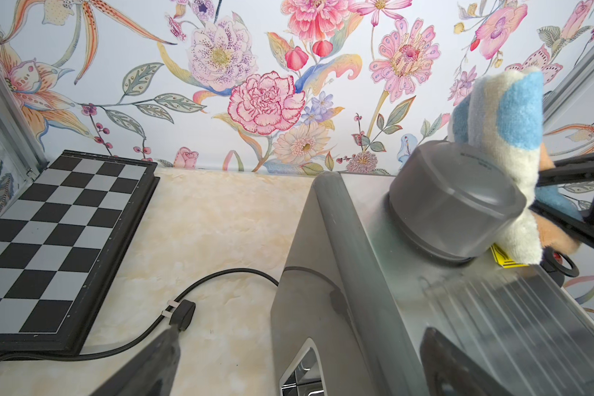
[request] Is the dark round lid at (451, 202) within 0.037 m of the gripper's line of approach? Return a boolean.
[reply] false
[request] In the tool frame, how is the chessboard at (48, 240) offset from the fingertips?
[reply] left 0.347 m / down 0.107 m / forward 0.218 m
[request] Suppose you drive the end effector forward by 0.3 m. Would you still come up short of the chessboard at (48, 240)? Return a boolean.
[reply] false
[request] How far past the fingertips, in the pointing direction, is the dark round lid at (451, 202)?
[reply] about 0.065 m
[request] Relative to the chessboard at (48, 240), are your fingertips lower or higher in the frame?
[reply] lower
